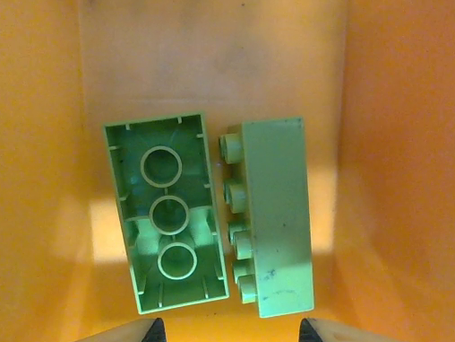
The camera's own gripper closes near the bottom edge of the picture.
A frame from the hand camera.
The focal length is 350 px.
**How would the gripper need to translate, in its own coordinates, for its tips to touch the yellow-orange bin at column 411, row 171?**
5.1 centimetres right / 3.8 centimetres up / 2.5 centimetres forward

